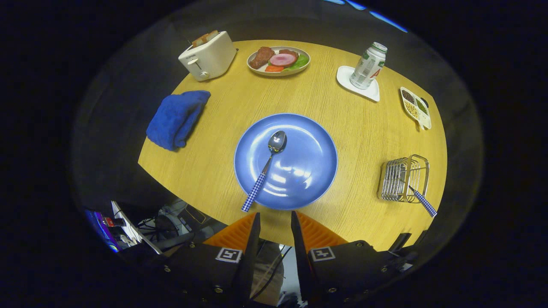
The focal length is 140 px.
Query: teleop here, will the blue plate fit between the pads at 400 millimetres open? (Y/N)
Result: Y
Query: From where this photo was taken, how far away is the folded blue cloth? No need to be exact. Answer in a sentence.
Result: The camera is separated from the folded blue cloth by 270 millimetres.
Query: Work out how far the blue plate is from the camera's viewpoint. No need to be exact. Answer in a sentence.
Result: The camera is separated from the blue plate by 274 millimetres.
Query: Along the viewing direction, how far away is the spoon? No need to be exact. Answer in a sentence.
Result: The distance from the camera to the spoon comes out to 272 millimetres.
